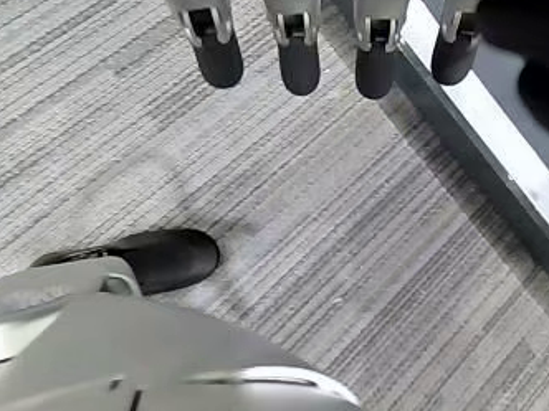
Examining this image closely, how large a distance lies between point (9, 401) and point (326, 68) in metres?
0.579

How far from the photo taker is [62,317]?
0.675 feet

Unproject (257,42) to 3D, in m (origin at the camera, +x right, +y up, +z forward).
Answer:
(-0.019, 0.201, 0.646)

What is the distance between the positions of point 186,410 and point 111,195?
518mm

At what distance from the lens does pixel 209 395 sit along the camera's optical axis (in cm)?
11.7

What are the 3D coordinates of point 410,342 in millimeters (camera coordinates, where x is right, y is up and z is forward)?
(175, -177, 645)

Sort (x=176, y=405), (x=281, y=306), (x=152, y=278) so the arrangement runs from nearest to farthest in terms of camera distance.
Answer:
(x=176, y=405) → (x=152, y=278) → (x=281, y=306)

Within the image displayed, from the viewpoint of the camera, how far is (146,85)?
0.621m

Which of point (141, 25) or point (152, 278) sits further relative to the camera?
point (141, 25)

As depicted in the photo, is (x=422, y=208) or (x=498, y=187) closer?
(x=498, y=187)

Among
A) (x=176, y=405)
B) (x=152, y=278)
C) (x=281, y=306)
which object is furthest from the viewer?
(x=281, y=306)

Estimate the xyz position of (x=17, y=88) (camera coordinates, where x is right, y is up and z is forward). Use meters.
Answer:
(-0.262, 0.123, 0.599)

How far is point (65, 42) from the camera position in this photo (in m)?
0.611

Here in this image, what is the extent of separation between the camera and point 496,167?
53.6 centimetres

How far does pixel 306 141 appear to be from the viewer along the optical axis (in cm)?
64.6

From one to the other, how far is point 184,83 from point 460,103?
0.317 metres

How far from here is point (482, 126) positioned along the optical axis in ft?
1.730

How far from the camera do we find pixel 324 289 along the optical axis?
0.632 m

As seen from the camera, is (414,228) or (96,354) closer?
(96,354)

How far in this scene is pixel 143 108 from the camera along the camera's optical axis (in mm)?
618

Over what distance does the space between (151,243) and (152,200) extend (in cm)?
5.7

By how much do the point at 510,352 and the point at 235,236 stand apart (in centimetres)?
40.5

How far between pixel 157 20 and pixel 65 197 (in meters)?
0.224
